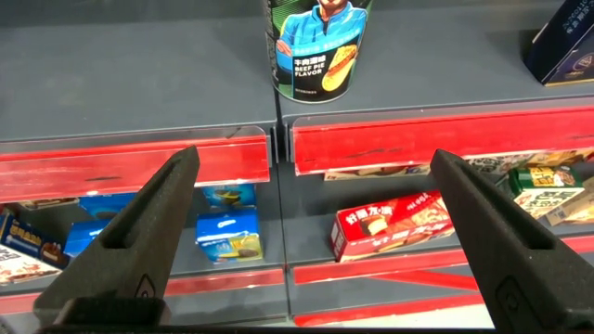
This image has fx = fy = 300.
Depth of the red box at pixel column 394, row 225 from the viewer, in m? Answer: about 0.501 meters
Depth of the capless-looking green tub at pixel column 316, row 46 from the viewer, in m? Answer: about 0.195 meters
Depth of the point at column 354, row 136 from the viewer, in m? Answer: about 0.234 meters
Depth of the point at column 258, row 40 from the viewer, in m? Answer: about 0.283 meters
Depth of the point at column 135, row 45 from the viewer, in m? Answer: about 0.277 meters
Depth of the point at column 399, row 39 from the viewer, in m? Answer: about 0.281 meters
